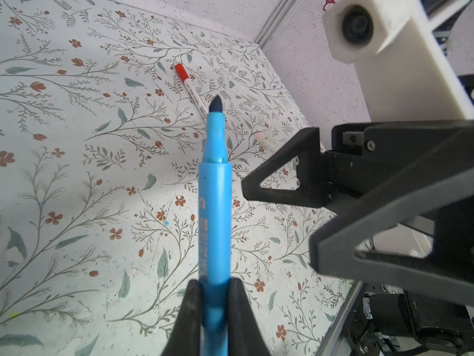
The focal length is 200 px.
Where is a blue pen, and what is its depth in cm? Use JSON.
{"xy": [214, 167], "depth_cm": 8.3}
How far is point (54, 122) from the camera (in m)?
0.252
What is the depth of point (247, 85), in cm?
55.8
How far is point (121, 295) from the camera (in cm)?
21.1
